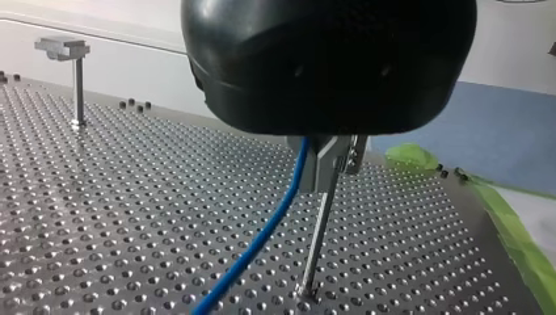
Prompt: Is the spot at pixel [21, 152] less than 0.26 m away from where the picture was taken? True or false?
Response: false

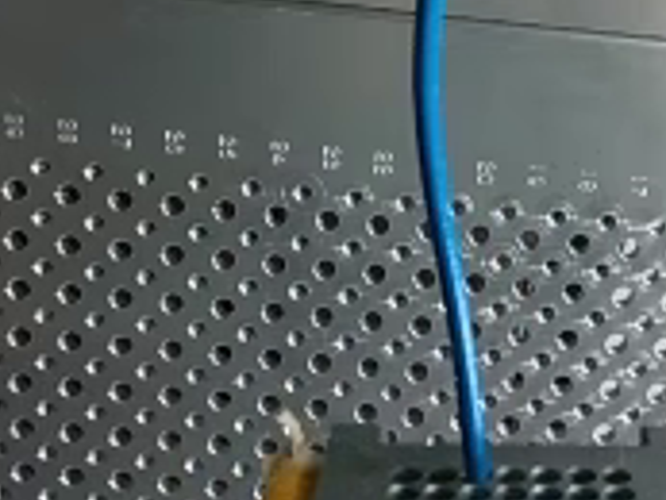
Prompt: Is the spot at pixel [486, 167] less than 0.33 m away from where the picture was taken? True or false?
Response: false

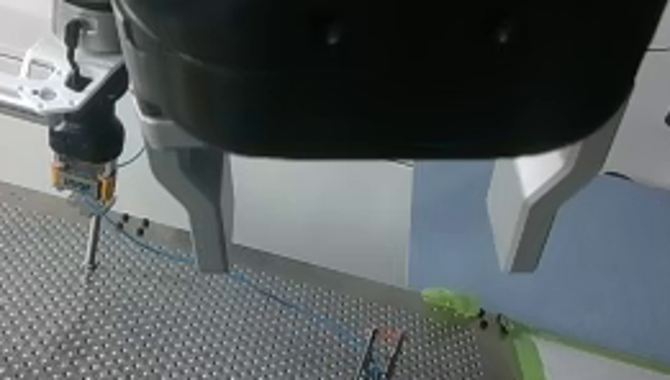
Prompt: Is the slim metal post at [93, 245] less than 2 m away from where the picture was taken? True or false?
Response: true

